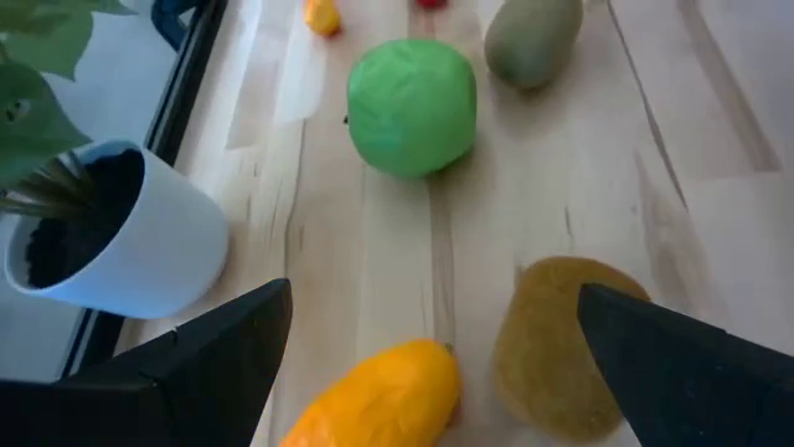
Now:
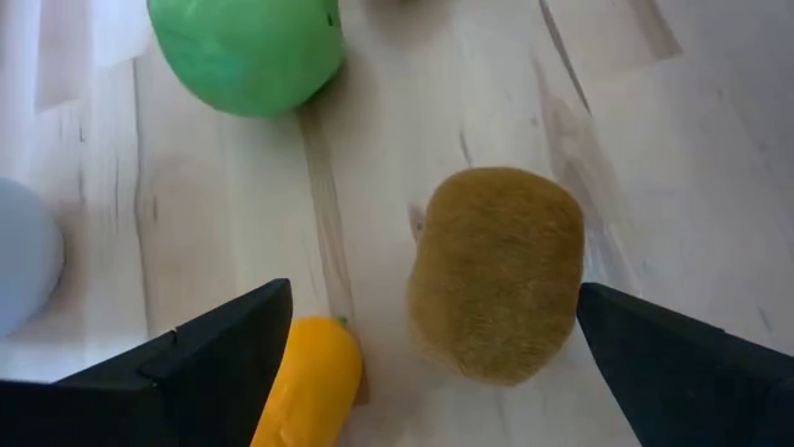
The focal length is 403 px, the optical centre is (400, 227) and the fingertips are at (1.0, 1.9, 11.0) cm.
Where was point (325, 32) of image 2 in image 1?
[469, 120]
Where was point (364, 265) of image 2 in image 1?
[468, 305]
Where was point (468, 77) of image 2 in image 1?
[577, 167]
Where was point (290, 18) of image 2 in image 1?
[447, 107]
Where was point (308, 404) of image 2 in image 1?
[421, 407]
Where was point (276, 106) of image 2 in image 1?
[418, 169]
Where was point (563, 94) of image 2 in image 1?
[663, 190]
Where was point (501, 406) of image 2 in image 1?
out of view
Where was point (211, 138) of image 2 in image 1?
[355, 189]
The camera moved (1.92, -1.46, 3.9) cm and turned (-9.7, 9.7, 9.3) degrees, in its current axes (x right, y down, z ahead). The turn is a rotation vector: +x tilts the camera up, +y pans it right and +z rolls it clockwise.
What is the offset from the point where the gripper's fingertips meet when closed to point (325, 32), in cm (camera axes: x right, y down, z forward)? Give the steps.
Same point in image 1: (469, 120)
Lens distortion: small
Corrected for the turn = (469, 120) rotated by (9.7, -9.7, -9.3) degrees = (378, 40)
Shift in x = 378 - 325 = 53 px
Pixels from centre = 378 - 400 = -22 px
Depth = (focal length · move right - pixels from centre · move ahead) / shift = (403 · 1.92 - (-22) · 3.9) / 53 = (773.76 - (-85.8)) / 53 = 859.56 / 53 = 16.2 cm
Right of the camera = (x - centre x) · depth / focal length = (325 - 400) · 16.2 / 403 = -3.0 cm
Down from the camera = (y - centre y) · depth / focal length = (32 - 227) · 16.2 / 403 = -7.8 cm
From the fingertips = (right, down, depth) - fingertips = (-3.0, -7.8, 16.2) - (1.0, 1.9, 11.0) = (-4.0, -9.7, 5.2) cm
Between the fingers? no
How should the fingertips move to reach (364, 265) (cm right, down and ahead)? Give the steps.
Same point in image 1: (468, 305)
Lens distortion: small
Corrected for the turn = (468, 305) rotated by (9.7, -9.7, -9.3) degrees = (405, 229)
Shift in x = 405 - 364 = 41 px
Pixels from centre = 405 - 400 = 5 px
Depth = (focal length · move right - pixels from centre · move ahead) / shift = (403 · 1.92 - 5 · 3.9) / 41 = (773.76 - 19.5) / 41 = 754.26 / 41 = 18.4 cm
Right of the camera = (x - centre x) · depth / focal length = (364 - 400) · 18.4 / 403 = -1.6 cm
Down from the camera = (y - centre y) · depth / focal length = (265 - 227) · 18.4 / 403 = 1.7 cm
From the fingertips = (right, down, depth) - fingertips = (-1.6, 1.7, 18.4) - (1.0, 1.9, 11.0) = (-2.6, -0.2, 7.4) cm
Between the fingers? no
